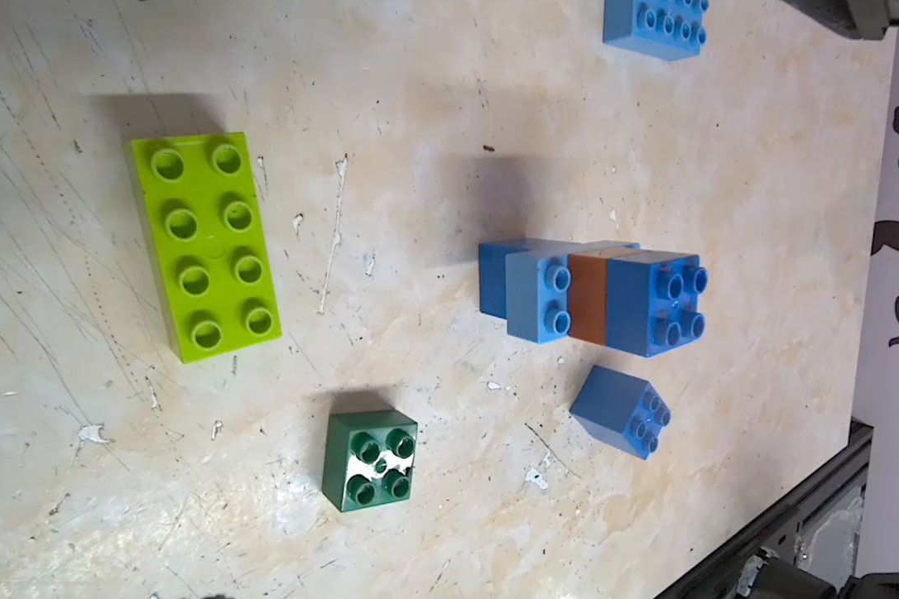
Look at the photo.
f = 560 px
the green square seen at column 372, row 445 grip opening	1.4 inches
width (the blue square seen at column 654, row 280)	1.4 inches
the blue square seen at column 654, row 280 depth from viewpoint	7.6 inches
